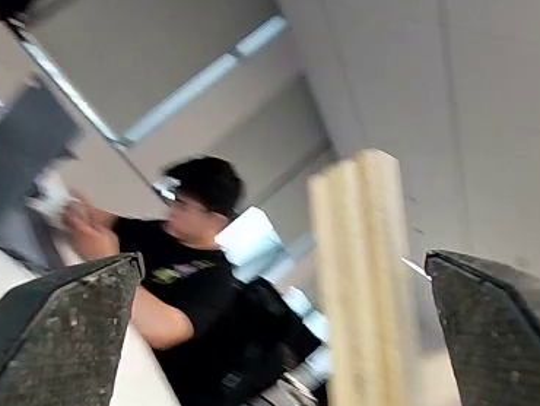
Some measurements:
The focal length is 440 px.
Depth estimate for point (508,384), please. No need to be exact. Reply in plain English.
I'd say 6cm.
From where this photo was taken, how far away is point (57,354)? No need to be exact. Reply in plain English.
7cm or so.
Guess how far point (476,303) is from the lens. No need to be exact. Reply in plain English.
Roughly 8cm from the viewpoint.
